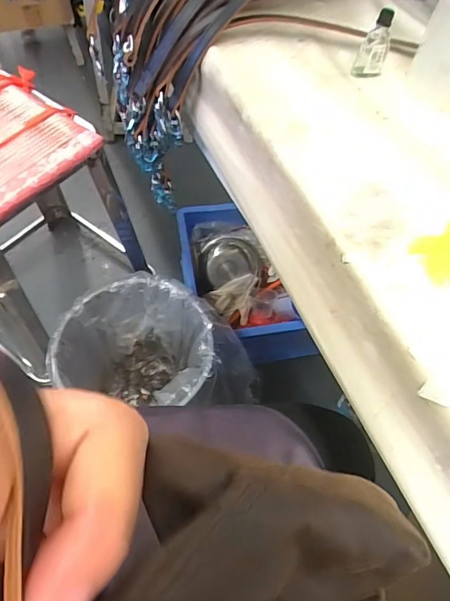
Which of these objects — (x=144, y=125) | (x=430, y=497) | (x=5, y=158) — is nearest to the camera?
(x=430, y=497)

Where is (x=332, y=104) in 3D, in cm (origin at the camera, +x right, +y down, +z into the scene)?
(8.2, -15.0, 33.2)

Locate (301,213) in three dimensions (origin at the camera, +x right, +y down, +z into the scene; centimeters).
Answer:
(5.3, -6.1, 30.1)

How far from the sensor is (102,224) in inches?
45.71

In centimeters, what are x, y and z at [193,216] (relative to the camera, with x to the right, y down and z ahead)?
(-7.5, -19.8, 103.3)

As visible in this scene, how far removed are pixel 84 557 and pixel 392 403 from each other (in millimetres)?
219

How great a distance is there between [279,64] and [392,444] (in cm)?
29.6

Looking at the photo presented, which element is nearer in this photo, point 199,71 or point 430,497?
point 430,497

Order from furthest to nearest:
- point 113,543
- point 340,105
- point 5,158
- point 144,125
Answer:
point 5,158, point 144,125, point 340,105, point 113,543

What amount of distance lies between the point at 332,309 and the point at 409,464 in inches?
4.14

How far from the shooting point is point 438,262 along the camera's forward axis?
263mm

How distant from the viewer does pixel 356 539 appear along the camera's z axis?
0.325ft

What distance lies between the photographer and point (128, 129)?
46.6 centimetres

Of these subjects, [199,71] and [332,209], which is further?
[199,71]

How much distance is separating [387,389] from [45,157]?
22.38 inches

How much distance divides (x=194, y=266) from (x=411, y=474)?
0.818 meters

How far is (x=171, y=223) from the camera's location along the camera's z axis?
4.178ft

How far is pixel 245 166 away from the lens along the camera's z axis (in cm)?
36.2

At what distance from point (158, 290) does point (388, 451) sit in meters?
0.576

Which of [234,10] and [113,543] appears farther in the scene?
[234,10]

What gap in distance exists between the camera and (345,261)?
0.889 feet

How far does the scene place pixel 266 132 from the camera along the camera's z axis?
320 millimetres

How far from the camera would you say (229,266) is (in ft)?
3.180
